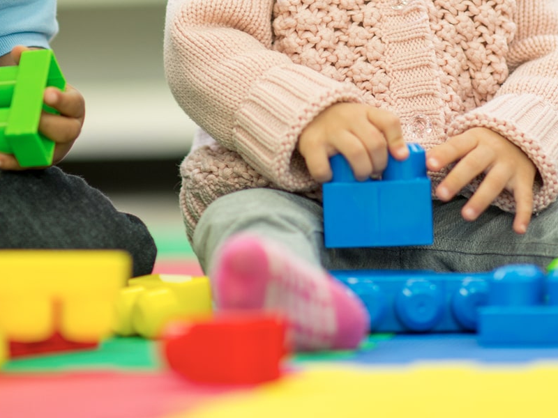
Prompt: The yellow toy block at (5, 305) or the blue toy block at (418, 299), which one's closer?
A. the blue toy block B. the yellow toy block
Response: B

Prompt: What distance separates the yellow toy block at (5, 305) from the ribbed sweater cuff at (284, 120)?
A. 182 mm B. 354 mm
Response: B

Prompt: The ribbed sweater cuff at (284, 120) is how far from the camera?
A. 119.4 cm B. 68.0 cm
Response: A

